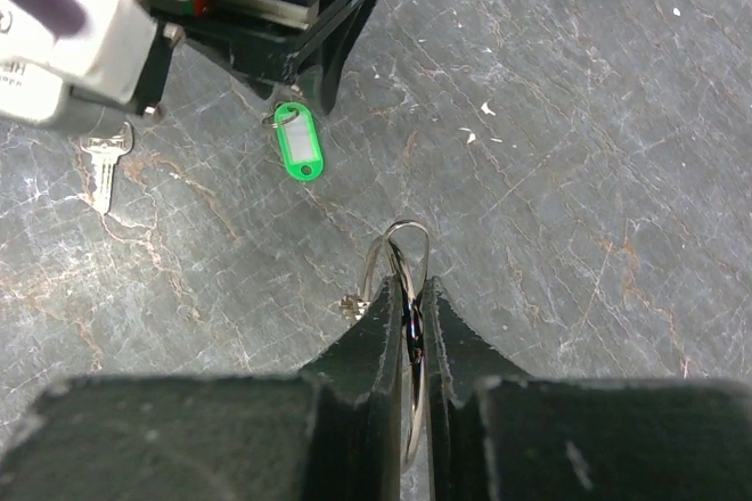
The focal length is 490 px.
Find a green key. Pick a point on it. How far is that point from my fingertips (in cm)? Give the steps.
Where the fingertips would meet: pixel (413, 286), depth ≈ 15.0 cm
Green key: pixel (301, 152), depth ≈ 28.6 cm
Forward = object depth - fingertip depth = 28.6 - 15.0 = 13.6 cm
Right of the fingertips ≈ -6.7 cm
Down from the fingertips ≈ -6.2 cm
Total distance = √(forward² + right² + down²) = √(13.6² + (-6.7)² + (-6.2)²) = 16.4 cm
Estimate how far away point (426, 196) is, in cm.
30.2
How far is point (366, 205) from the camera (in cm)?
29.1
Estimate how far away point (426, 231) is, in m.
0.297
